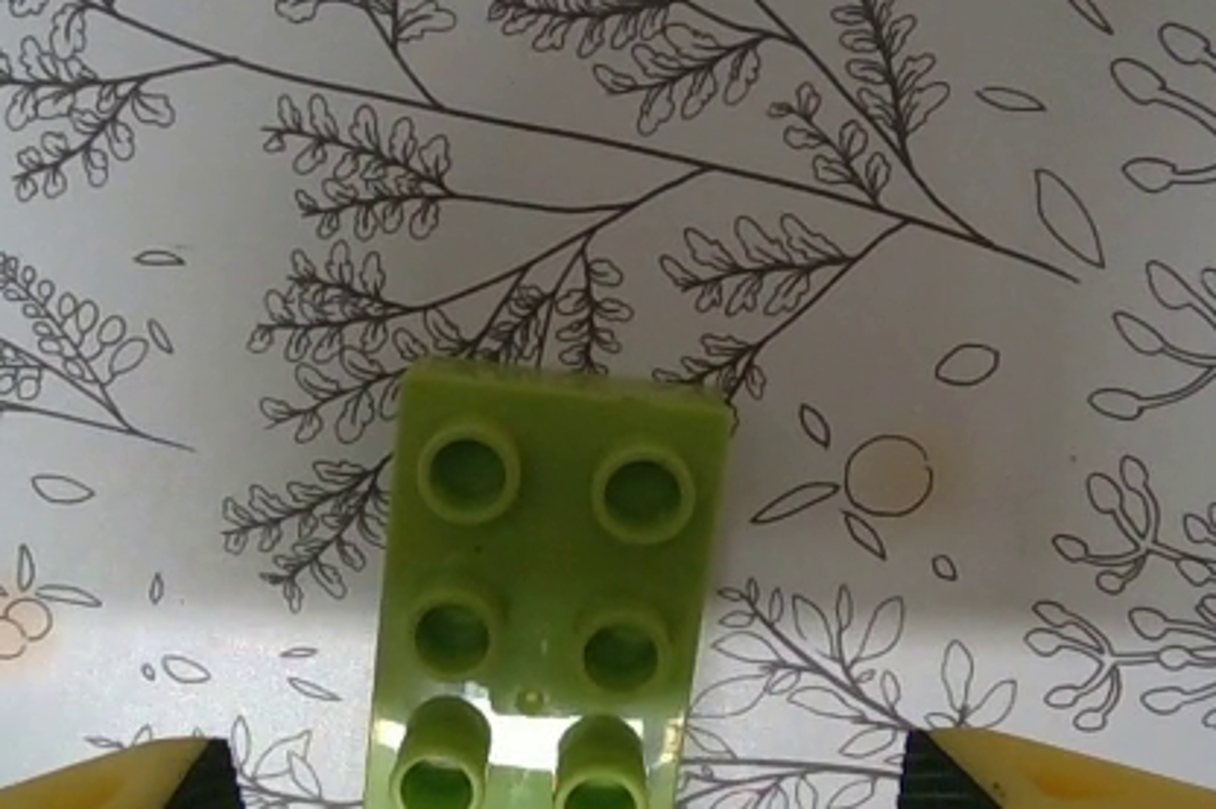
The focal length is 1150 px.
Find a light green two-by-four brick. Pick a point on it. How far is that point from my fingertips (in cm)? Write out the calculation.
Where the fingertips would meet: at (572, 786), depth ≈ 9.3 cm
Light green two-by-four brick: at (545, 676), depth ≈ 11.1 cm
Forward = object depth − fingertip depth = 11.1 − 9.3 = 1.8 cm
Right of the fingertips ≈ -0.2 cm
Down from the fingertips ≈ -0.4 cm
Straight-line distance = √(forward² + right² + down²) = √(1.8² + (-0.2)² + (-0.4)²) = 1.9 cm
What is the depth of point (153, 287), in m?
0.12
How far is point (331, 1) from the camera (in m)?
0.11
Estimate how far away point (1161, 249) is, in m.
0.11
